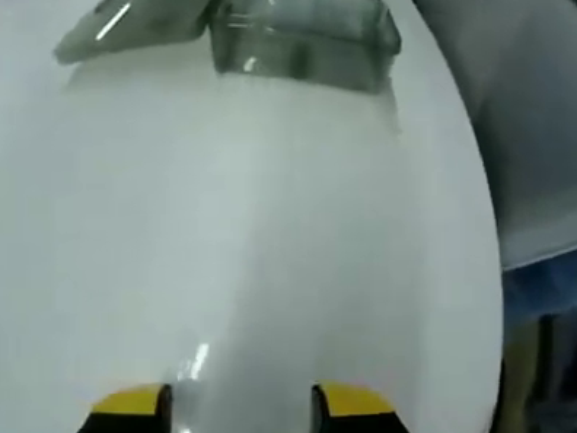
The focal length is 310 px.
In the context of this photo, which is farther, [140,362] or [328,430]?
[140,362]

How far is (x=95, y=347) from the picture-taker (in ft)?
0.367

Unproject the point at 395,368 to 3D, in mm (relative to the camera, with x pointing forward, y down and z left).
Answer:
(128, 69, -53)

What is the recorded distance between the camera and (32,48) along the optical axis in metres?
0.204

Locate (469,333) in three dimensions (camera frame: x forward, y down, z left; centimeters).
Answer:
(14.0, 5.8, -10.2)

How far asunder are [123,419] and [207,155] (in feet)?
0.435

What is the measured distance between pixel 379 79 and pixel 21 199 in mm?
240

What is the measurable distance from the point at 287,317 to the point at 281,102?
0.415 feet

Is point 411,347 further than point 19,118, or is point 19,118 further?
point 19,118

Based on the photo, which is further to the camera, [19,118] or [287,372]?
[19,118]

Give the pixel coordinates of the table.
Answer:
(123, 252)

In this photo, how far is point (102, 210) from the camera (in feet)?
0.461

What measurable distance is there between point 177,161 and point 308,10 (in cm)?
19.6

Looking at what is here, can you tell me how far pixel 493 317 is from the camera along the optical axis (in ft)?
0.477

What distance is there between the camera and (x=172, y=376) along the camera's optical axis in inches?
4.45

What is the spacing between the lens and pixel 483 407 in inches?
4.84

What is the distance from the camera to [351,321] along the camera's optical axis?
0.135 m

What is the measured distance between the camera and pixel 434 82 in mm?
224
